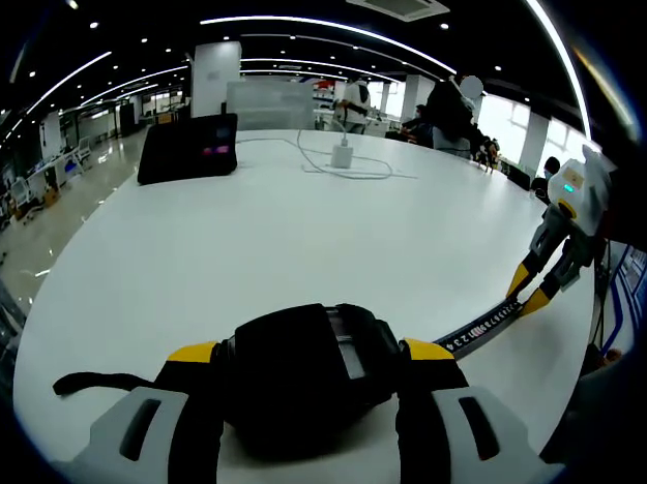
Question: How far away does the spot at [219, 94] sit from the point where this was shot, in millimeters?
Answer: approximately 3533 mm

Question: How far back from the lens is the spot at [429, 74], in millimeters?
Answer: approximately 4228 mm

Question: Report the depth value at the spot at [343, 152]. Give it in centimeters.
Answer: approximately 46.0 cm

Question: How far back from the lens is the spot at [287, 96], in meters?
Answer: approximately 0.928 m

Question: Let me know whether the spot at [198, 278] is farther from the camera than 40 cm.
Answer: nope

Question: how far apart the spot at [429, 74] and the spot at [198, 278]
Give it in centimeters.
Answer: approximately 690.3 cm

